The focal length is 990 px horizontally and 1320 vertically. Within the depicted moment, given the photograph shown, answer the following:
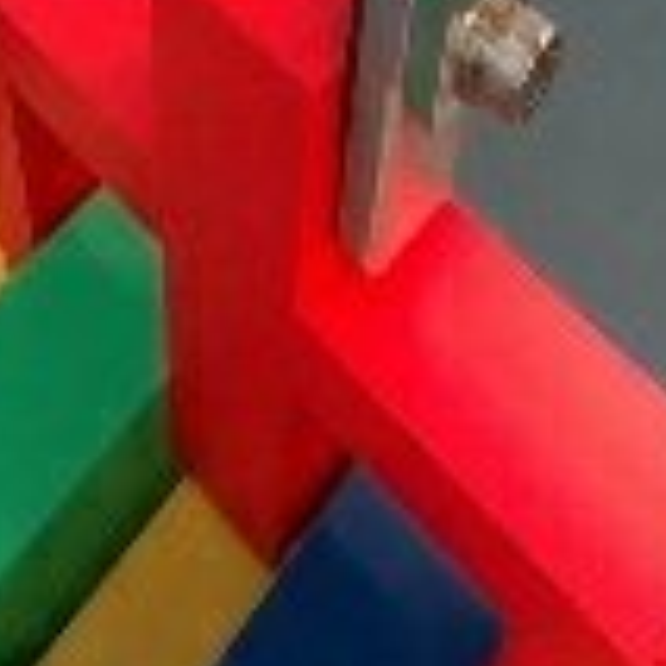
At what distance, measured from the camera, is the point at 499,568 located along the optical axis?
0.14m

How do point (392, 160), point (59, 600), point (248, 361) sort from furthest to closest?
point (59, 600) > point (248, 361) > point (392, 160)

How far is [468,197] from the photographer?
341mm

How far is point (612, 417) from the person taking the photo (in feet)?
0.47

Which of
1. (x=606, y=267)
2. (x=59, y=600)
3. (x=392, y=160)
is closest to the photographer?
(x=392, y=160)

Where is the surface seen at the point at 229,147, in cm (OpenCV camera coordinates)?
(-1.5, -2.0, 13.8)

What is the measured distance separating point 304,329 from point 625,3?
0.30 meters

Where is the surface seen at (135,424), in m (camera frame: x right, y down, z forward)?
(-0.038, 0.013, 0.185)

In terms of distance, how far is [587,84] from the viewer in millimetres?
378

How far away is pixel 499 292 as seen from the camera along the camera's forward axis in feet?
0.50

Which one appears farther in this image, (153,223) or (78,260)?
(78,260)

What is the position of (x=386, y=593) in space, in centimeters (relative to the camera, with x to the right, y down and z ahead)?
(0.9, 3.4, 17.3)

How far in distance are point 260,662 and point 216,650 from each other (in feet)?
0.11

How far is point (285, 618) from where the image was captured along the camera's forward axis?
0.17 metres

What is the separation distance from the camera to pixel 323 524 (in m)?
0.18

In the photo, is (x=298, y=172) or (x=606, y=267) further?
(x=606, y=267)

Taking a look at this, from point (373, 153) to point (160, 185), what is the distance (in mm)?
47

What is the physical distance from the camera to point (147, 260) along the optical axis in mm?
202

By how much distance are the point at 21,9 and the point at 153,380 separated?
0.06 metres

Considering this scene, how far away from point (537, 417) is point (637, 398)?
1.5cm

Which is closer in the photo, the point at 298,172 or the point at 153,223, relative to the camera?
the point at 298,172

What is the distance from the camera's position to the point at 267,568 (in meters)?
0.20

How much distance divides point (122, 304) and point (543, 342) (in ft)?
0.29
